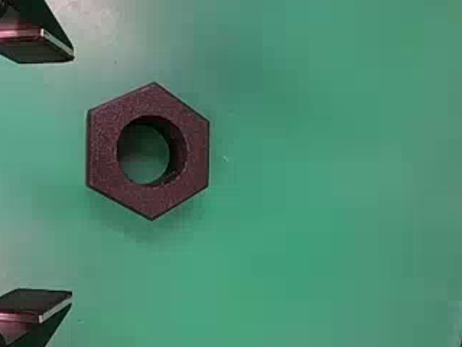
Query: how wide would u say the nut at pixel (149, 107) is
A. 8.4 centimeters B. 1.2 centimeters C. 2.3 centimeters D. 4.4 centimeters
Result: A. 8.4 centimeters
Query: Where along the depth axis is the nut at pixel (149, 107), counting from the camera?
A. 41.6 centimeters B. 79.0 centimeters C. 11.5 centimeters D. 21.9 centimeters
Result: D. 21.9 centimeters
